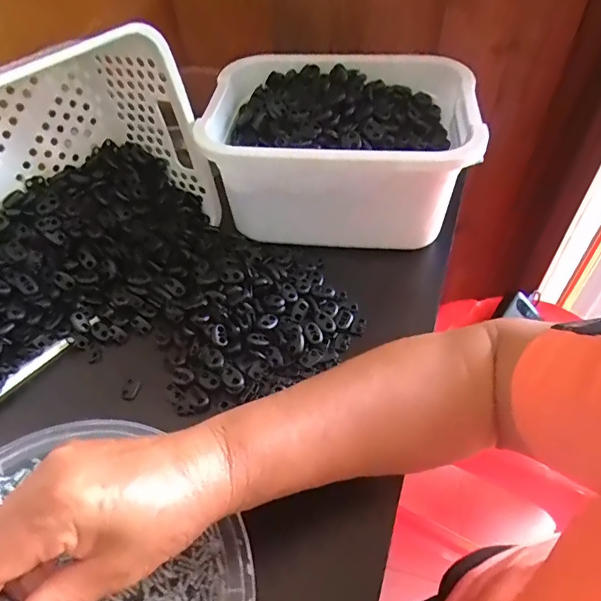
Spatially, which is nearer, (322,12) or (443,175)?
(443,175)

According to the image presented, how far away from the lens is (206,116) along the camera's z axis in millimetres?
444

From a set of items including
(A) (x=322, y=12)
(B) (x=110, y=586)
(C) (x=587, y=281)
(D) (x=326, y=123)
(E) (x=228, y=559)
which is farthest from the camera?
(C) (x=587, y=281)

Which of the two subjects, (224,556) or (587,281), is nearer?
(224,556)

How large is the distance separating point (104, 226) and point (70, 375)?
0.141m

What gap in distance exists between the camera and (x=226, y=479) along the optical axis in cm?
25.4

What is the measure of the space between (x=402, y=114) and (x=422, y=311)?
7.92 inches

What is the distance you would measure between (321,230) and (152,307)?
17.3cm

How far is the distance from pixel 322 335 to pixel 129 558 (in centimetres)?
23.0

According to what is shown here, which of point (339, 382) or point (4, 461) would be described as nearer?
point (339, 382)

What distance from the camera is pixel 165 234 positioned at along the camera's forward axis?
461mm

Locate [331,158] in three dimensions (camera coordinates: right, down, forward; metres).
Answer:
(0.024, -0.111, 0.372)

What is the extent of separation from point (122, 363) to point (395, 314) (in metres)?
0.275

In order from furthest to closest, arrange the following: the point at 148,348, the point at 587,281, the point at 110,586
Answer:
the point at 587,281, the point at 148,348, the point at 110,586

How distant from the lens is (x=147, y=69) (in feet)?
1.372

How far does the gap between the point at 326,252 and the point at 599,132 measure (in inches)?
23.50

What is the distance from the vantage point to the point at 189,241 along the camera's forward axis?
1.510 ft

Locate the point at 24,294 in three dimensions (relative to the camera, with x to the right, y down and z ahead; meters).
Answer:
(-0.237, -0.005, 0.412)

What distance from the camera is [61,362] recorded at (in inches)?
16.31

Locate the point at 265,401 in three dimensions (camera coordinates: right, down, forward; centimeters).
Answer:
(-2.2, 6.3, 29.8)

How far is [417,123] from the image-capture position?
479 mm

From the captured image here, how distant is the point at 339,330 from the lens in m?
0.415

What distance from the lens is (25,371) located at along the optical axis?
40.2 cm
